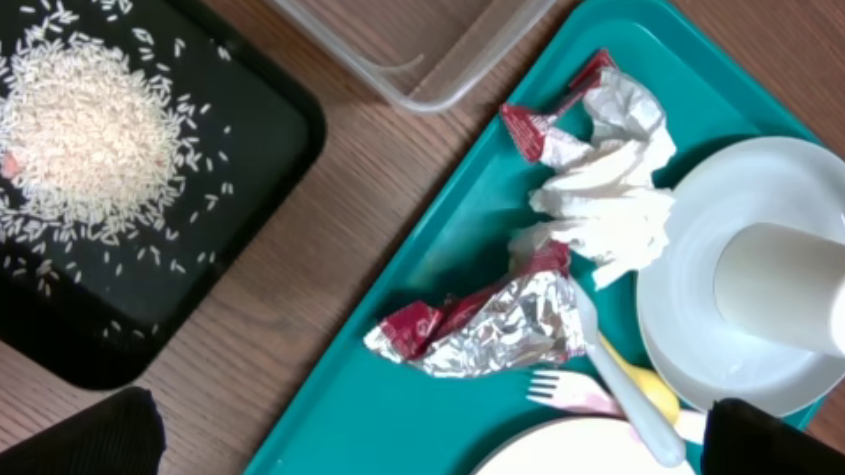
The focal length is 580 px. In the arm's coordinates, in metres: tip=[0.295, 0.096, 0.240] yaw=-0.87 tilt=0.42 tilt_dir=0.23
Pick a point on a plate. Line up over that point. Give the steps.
Plate: at (778, 180)
Going straight down, the gripper lands at: (347, 240)
Gap right in the picture ~ 0.282 m
Gap up in the picture ~ 0.038 m
Picture right, in the arm's axes = (cos(yaw), sin(yaw)) = (cos(-0.87), sin(-0.87)) = (0.645, -0.764)
Picture up, in the arm's axes = (-sin(yaw), cos(yaw)) = (0.764, 0.645)
Move = gap right * picture right + gap up * picture up = 0.282 * (0.645, -0.764) + 0.038 * (0.764, 0.645) = (0.211, -0.191) m
New position = tip + move = (0.295, 0.096) + (0.211, -0.191) = (0.506, -0.095) m
Length of the move = sqrt(0.211**2 + (-0.191)**2) = 0.285 m
Lined up before the move (within 0.02 m)? 0.285 >= 0.02, so no
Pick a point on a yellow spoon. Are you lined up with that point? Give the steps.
Yellow spoon: at (650, 384)
Going straight down, the gripper lands at: (347, 240)
Gap right in the picture ~ 0.187 m
Gap up in the picture ~ -0.090 m
Picture right, in the arm's axes = (cos(yaw), sin(yaw)) = (cos(-0.87), sin(-0.87)) = (0.645, -0.764)
Picture up, in the arm's axes = (-sin(yaw), cos(yaw)) = (0.764, 0.645)
Move = gap right * picture right + gap up * picture up = 0.187 * (0.645, -0.764) + (-0.090) * (0.764, 0.645) = (0.052, -0.201) m
New position = tip + move = (0.295, 0.096) + (0.052, -0.201) = (0.347, -0.105) m
Length of the move = sqrt(0.052**2 + (-0.201)**2) = 0.208 m
Lined up (within 0.02 m)? 0.208 >= 0.02, so no
